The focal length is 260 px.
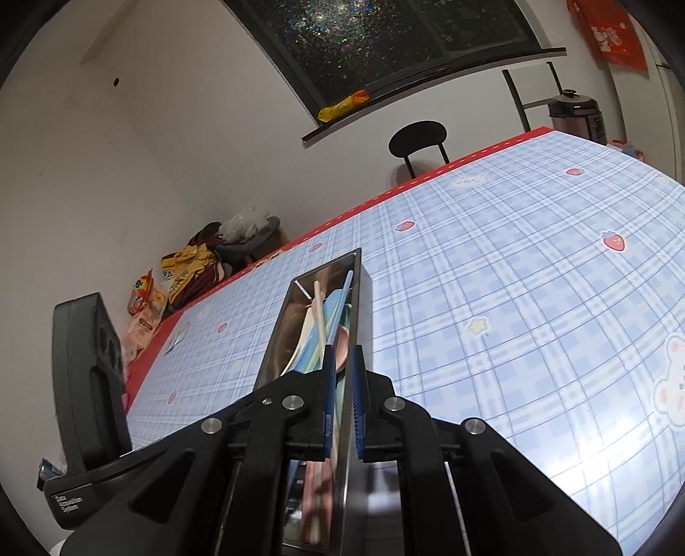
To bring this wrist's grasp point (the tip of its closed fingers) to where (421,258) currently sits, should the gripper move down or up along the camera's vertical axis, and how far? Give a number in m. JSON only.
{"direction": "up", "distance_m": 0.065}

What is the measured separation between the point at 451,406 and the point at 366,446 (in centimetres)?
10.6

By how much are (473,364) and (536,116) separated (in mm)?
1442

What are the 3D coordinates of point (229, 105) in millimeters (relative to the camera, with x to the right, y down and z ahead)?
(-535, -860, 964)

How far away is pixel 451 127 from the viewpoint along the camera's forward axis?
3.197 feet

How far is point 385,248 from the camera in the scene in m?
0.337

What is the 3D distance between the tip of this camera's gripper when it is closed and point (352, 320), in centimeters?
7.5

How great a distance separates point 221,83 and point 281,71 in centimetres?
30.7

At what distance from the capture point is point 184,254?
3.354ft

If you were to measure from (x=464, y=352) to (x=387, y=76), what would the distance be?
1297 millimetres

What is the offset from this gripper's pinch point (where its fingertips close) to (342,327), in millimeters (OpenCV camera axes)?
(1, 1, 96)

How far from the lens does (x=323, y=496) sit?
127 millimetres

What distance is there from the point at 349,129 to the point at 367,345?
3.627 ft

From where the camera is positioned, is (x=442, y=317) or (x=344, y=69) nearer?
(x=442, y=317)

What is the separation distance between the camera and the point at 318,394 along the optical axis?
87 millimetres

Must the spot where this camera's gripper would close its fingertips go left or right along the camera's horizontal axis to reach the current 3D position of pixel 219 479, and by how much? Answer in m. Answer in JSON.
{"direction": "left", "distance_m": 0.034}

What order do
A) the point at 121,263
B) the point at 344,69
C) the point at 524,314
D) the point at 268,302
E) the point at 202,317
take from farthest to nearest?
the point at 344,69 > the point at 121,263 > the point at 202,317 > the point at 268,302 > the point at 524,314

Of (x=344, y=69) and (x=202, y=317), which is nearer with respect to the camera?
(x=202, y=317)

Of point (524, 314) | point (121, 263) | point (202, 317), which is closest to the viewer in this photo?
point (524, 314)

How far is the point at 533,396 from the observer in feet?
0.377

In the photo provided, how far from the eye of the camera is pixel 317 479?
0.141 m

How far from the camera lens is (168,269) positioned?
1.001 metres

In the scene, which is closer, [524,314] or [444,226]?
[524,314]

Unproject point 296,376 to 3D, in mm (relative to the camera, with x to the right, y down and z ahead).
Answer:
(-18, 36, 98)

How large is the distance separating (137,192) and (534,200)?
4.844 ft

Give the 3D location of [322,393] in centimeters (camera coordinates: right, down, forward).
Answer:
(-0.7, 3.9, 8.8)

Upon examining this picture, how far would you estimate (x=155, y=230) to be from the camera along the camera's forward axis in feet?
3.361
